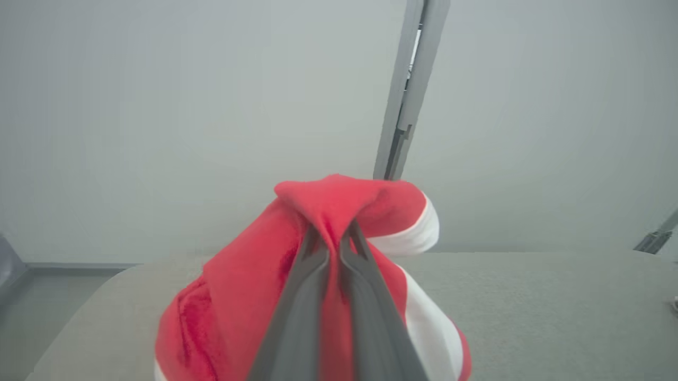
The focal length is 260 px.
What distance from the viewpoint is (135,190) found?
54.3cm

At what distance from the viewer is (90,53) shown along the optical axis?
0.397 m

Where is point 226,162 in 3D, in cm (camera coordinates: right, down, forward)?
(-23.1, -8.4, 53.5)

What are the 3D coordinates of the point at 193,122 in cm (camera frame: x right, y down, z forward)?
(-27.2, -15.2, 48.1)

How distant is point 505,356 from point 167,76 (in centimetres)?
64.0

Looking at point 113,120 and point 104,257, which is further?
point 104,257

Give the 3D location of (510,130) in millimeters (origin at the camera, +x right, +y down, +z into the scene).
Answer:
(398, -168, 590)

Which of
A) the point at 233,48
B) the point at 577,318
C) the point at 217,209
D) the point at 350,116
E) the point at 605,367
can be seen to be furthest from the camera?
the point at 217,209

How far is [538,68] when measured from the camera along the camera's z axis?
517mm

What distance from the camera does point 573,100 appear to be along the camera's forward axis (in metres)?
0.564

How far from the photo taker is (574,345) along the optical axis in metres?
0.313

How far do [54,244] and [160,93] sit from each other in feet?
1.640

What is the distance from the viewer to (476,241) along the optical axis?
787 mm

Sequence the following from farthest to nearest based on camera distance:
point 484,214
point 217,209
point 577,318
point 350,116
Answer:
point 484,214
point 217,209
point 350,116
point 577,318

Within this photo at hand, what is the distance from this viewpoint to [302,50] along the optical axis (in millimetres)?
439

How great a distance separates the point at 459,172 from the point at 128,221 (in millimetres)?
791

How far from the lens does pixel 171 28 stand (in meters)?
0.396

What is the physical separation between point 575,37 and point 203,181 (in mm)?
817

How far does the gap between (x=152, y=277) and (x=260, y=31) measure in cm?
40.6

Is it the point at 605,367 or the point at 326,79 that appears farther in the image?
the point at 326,79

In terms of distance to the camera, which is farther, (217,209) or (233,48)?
(217,209)

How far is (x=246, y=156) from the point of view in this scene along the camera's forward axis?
53.3 cm

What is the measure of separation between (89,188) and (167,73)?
12.32 inches
